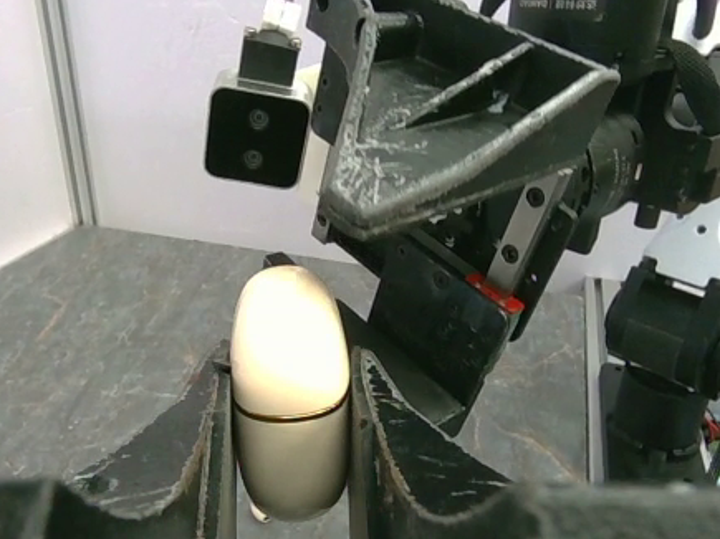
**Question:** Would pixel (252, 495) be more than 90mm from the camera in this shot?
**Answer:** Yes

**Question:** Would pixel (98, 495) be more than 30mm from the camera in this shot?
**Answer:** Yes

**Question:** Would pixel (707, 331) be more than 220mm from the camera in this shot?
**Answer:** Yes

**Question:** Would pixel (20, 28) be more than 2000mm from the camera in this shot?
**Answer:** No

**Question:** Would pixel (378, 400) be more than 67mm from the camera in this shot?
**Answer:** Yes

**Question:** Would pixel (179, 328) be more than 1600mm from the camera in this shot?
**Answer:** No

